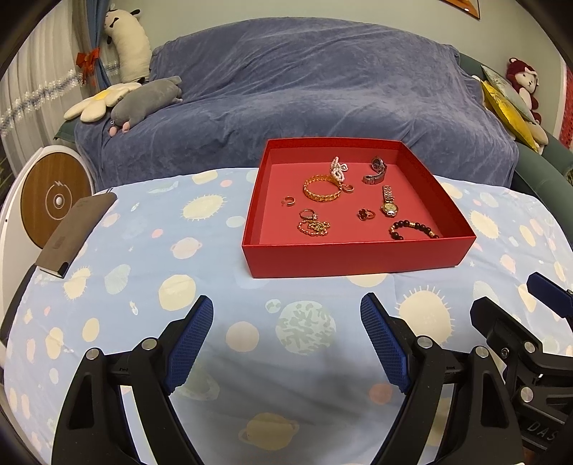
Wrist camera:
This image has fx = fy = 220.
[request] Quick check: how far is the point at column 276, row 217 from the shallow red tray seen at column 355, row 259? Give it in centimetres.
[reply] Looks like 12.4 cm.
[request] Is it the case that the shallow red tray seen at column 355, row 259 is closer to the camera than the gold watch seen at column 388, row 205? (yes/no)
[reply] yes
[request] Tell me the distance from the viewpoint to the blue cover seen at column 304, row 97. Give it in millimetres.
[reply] Its depth is about 733 mm.
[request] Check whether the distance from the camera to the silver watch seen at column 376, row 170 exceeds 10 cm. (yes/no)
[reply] yes
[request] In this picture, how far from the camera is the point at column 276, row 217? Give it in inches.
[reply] Its depth is about 11.1 in.
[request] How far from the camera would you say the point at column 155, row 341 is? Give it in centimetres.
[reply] Roughly 6.6 cm.
